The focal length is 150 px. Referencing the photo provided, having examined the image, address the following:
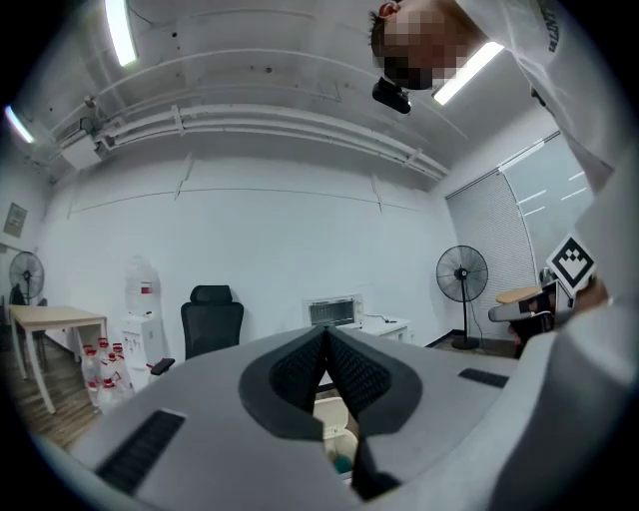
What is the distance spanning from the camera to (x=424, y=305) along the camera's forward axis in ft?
6.00

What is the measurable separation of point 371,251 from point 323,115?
1.60 metres

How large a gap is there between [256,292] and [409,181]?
300.0cm

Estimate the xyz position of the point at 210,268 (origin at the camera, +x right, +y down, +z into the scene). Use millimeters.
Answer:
(-1028, 141, 1188)

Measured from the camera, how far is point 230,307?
110.2 centimetres

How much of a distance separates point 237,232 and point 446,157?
3.51m

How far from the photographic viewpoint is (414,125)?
1.99 metres

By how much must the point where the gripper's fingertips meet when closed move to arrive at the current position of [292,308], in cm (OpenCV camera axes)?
(-29.3, 46.3, 122.9)

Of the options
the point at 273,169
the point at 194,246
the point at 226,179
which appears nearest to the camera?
the point at 194,246

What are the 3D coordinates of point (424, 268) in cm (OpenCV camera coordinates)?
(150.4, 22.7, 196.8)

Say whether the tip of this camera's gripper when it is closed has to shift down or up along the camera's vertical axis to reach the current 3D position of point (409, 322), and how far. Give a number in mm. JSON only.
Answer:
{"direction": "down", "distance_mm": 482}

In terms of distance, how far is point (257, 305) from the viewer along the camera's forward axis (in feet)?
4.11

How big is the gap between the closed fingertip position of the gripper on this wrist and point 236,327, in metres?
1.29

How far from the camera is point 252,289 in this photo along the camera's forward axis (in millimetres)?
1269

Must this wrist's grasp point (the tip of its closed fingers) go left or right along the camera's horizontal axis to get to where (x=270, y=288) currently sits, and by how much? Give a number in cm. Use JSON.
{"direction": "left", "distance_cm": 49.0}

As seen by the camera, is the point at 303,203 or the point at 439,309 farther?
the point at 439,309

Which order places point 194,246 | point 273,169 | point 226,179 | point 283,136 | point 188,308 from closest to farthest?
1. point 188,308
2. point 194,246
3. point 226,179
4. point 273,169
5. point 283,136

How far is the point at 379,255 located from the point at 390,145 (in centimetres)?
144.9

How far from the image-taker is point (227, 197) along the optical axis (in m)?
1.38

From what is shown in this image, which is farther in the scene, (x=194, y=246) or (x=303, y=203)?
(x=303, y=203)

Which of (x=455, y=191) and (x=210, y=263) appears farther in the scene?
(x=455, y=191)

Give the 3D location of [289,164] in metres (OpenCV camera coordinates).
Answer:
(-0.422, -1.125, 1.705)

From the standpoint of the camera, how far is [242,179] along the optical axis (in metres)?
1.48

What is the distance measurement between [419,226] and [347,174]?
4.545 ft

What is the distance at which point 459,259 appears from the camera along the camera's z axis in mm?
1707

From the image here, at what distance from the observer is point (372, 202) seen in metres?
1.94

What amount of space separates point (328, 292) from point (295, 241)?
2.045 feet
